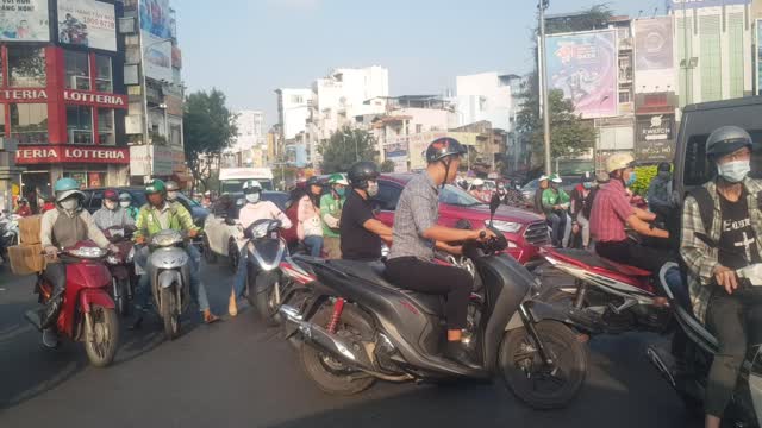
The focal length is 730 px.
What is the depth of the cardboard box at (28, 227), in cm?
828.1
